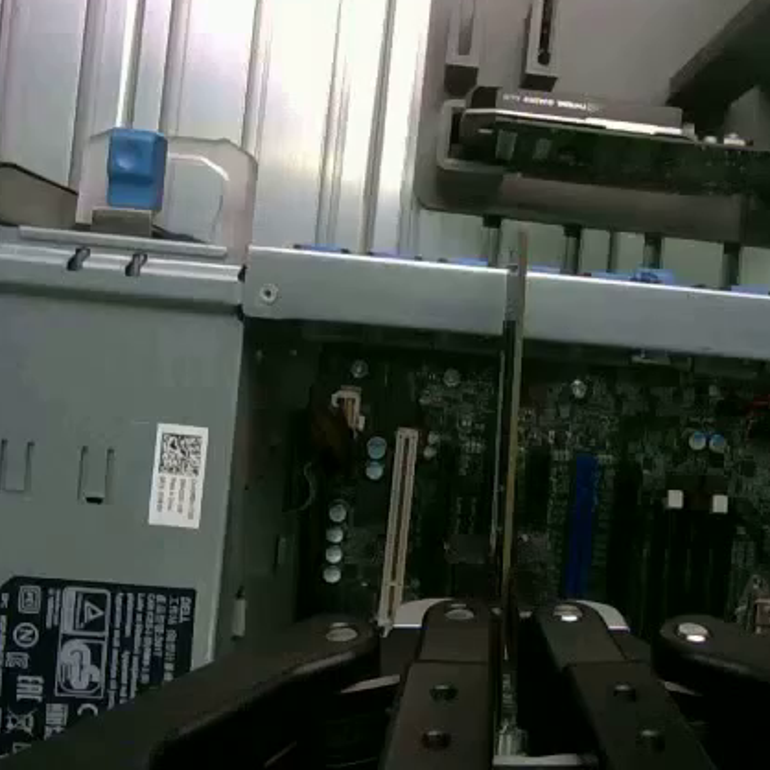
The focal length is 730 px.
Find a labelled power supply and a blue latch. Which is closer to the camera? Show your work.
Labelled power supply: pixel (74, 437), depth ≈ 18.3 cm
Blue latch: pixel (137, 168), depth ≈ 30.6 cm
Depths: 18.3 < 30.6
Answer: labelled power supply
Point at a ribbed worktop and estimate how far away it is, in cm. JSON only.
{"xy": [238, 34], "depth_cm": 34.6}
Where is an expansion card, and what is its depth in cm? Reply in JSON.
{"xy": [664, 153], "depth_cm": 28.8}
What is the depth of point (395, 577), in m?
0.32
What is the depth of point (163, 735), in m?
0.08
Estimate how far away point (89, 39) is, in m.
0.34
